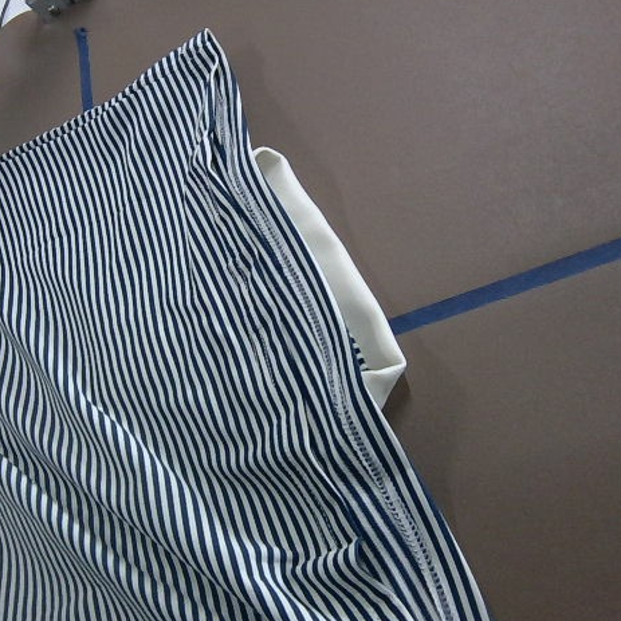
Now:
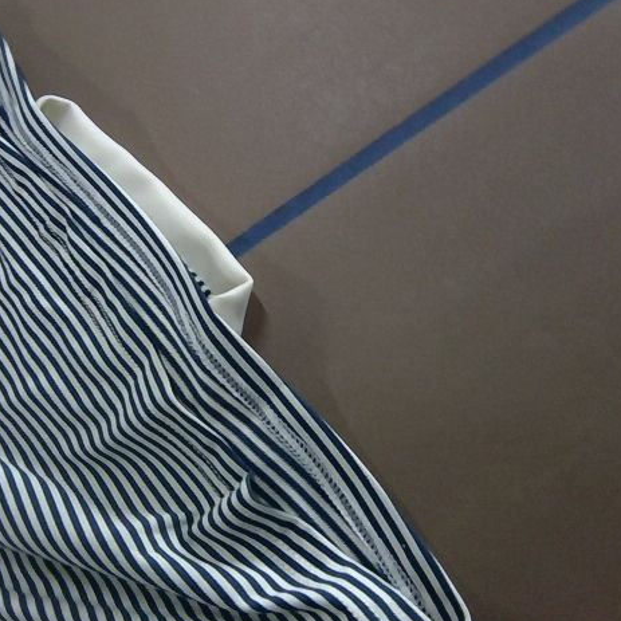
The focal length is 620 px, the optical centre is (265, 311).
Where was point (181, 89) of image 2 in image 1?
[383, 165]
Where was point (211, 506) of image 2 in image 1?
[317, 555]
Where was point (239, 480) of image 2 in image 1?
[348, 541]
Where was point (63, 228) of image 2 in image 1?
[249, 267]
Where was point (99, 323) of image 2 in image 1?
[259, 360]
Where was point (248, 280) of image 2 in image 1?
[402, 363]
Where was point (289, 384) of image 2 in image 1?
[415, 468]
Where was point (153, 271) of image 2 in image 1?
[317, 328]
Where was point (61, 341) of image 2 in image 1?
[223, 365]
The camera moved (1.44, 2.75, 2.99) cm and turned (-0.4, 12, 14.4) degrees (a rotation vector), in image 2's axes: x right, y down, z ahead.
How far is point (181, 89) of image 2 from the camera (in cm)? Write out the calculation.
Same point in image 1: (383, 165)
Lens distortion: small
Corrected for the turn = (383, 165) rotated by (0.4, -12, -14.4) degrees = (213, 154)
Parallax in y = 154 − 89 = 65 px
Pixels from centre = 154 − 311 = -157 px
Depth = (focal length × move down − pixels from centre × move ahead) / parallax = (620 × 2.75 − (-157) × 2.99) / 65 = (1705 − (-469.43)) / 65 = 2174.43 / 65 = 33.5 cm
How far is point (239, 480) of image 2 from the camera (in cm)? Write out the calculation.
Same point in image 1: (348, 541)
Lens distortion: small
Corrected for the turn = (348, 541) rotated by (0.4, -12, -14.4) degrees = (272, 521)
Parallax in y = 521 − 480 = 41 px
Pixels from centre = 521 − 311 = 210 px
Depth = (focal length × move down − pixels from centre × move ahead) / parallax = (620 × 2.75 − 210 × 2.99) / 41 = (1705 − 627.9) / 41 = 1077.1 / 41 = 26.3 cm
